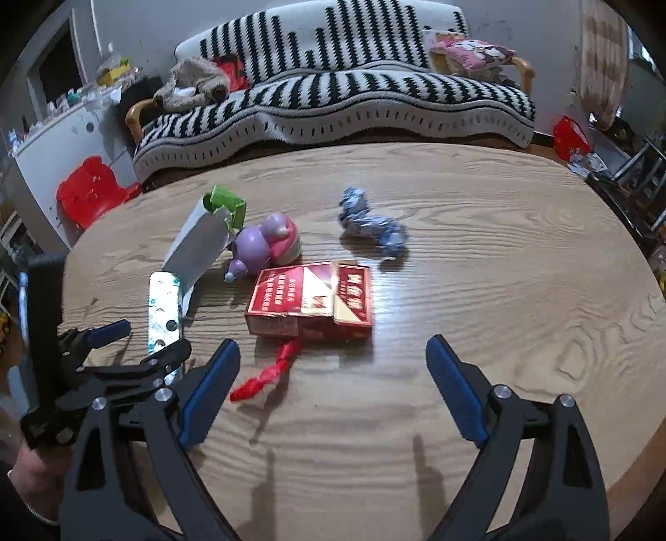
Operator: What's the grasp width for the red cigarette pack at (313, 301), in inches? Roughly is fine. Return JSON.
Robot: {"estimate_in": 2}
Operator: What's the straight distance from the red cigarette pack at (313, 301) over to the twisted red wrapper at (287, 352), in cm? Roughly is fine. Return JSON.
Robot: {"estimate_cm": 4}
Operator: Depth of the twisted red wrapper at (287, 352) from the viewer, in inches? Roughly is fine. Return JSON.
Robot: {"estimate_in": 7}
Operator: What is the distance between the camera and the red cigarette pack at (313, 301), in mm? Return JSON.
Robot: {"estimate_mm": 178}
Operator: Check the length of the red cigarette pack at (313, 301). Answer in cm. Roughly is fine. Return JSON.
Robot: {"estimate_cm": 9}
